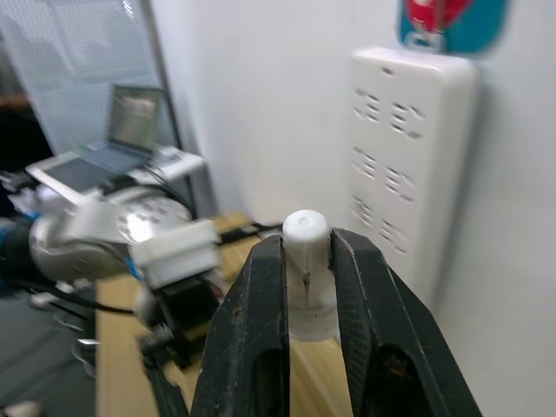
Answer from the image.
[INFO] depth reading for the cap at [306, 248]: 9.8cm
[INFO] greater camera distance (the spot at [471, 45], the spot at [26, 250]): The spot at [26, 250]
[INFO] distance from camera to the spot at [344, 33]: 26.4cm
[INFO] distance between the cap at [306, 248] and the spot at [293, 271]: 1.0cm
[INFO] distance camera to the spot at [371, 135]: 22.0cm
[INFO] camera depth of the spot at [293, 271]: 10.3cm
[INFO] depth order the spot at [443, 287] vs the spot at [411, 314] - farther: The spot at [443, 287]
